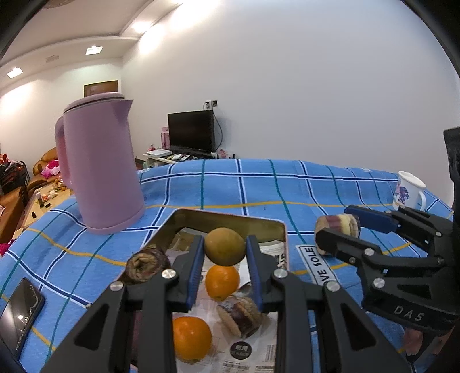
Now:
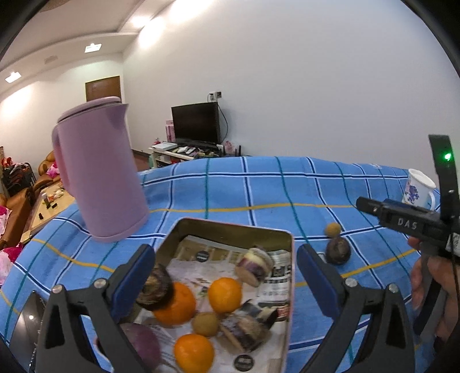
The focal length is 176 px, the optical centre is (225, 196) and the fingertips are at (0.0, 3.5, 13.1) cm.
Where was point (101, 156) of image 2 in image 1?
[104, 147]
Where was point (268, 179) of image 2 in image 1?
[261, 179]
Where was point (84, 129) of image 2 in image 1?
[89, 120]
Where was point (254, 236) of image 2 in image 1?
[248, 227]
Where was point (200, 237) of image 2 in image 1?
[195, 229]
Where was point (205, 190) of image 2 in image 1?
[201, 188]
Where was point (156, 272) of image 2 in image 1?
[153, 251]
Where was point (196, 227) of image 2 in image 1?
[192, 220]
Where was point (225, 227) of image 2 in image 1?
[221, 218]
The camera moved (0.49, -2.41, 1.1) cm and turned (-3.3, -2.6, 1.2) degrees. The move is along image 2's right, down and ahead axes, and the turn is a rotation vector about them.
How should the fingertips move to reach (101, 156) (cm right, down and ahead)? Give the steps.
Same point in image 1: (104, 147)
Lens distortion: too large to triangulate
Depth by eye: about 20.1 cm
Right of the camera: about -17.8 cm
Down from the camera: about -5.8 cm
Offset = (right, down, depth) - fingertips = (-17.8, -5.8, 20.1) - (0.0, 3.5, 13.1) = (-17.8, -9.3, 7.0) cm
If I closed now, would that point be between the fingertips? no
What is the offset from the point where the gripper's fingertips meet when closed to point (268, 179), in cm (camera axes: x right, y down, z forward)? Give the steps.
Same point in image 1: (261, 179)
Lens distortion: small
Without the rotation = (261, 179) rotated by (3.3, 2.6, -1.2) degrees = (269, 168)
Disparity in y = 168 - 179 = -11 px
Pixels from centre = 168 - 196 = -28 px
Depth = (focal length * move down - pixels from centre * move ahead) / disparity = (176 * (-2.41) - (-28) * 1.1) / (-11) = (-424.16 - (-30.8)) / (-11) = -393.36 / (-11) = 35.8 cm
Right of the camera: about 8.9 cm
Down from the camera: about -3.5 cm
Offset = (right, down, depth) - fingertips = (8.9, -3.5, 35.8) - (0.0, 3.5, 13.1) = (8.9, -7.0, 22.7) cm
If I closed now, would that point be between the fingertips? no
